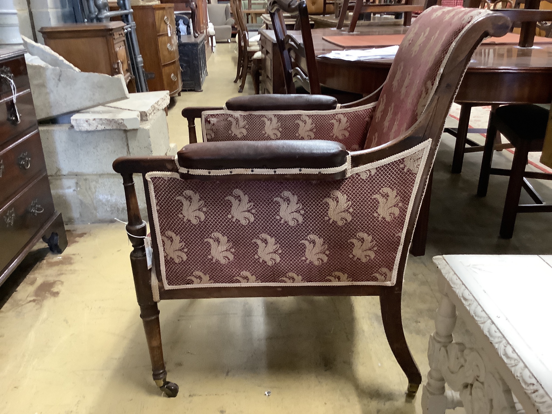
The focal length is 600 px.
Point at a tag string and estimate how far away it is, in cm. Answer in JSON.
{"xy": [127, 232], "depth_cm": 133.8}
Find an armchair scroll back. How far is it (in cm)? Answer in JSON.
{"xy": [422, 68], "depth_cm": 136.3}
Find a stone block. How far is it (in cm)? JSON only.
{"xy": [100, 145], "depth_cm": 231.4}
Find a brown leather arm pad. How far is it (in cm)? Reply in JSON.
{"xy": [262, 154], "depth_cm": 122.0}
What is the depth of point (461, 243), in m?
2.200
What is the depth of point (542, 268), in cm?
114.0
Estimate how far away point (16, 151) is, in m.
1.874
